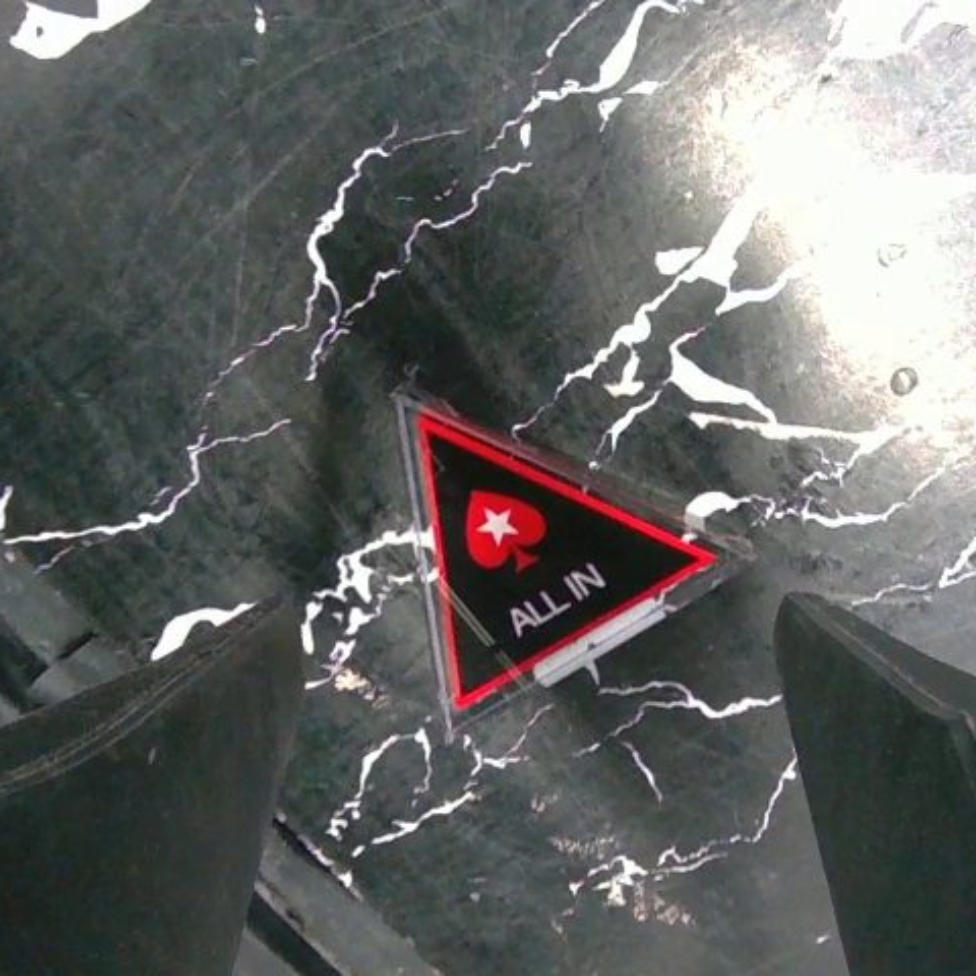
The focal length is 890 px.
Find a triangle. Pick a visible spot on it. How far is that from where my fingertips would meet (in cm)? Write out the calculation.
Where the fingertips would meet: pixel (541, 610), depth ~ 14.9 cm
Triangle: pixel (560, 564), depth ~ 16.2 cm
Forward = object depth - fingertip depth = 16.2 - 14.9 = 1.3 cm
Right of the fingertips ~ 0.3 cm
Down from the fingertips ~ -0.7 cm
Straight-line distance = sqrt(forward**2 + right**2 + down**2) = sqrt(1.3**2 + 0.3**2 + (-0.7)**2) = 1.5 cm
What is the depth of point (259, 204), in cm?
14.9
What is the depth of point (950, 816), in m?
0.087
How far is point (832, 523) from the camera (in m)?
0.163
